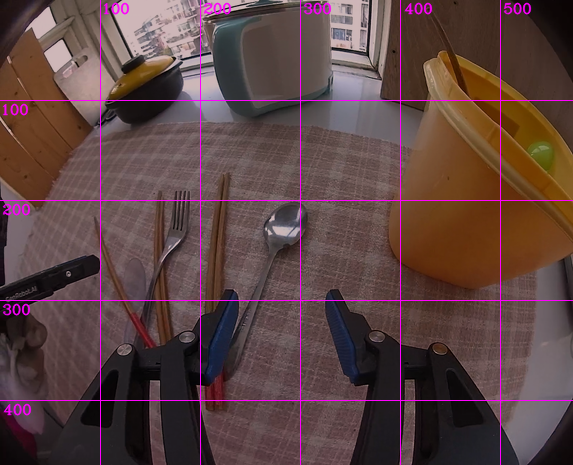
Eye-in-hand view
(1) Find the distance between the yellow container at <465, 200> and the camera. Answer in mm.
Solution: 70 mm
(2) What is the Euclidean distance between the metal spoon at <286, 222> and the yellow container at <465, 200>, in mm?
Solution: 140 mm
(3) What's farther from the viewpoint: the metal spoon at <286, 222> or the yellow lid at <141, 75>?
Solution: the yellow lid
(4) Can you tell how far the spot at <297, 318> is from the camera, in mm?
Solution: 158 mm
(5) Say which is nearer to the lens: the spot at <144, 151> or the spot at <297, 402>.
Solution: the spot at <297, 402>
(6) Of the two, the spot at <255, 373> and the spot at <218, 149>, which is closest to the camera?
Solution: the spot at <255, 373>
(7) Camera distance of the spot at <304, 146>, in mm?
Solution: 226 mm
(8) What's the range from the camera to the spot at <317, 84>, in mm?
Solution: 241 mm
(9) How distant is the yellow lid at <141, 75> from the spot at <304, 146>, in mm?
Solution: 317 mm
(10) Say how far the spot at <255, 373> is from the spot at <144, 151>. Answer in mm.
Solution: 320 mm
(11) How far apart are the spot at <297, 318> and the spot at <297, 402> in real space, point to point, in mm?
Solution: 68 mm
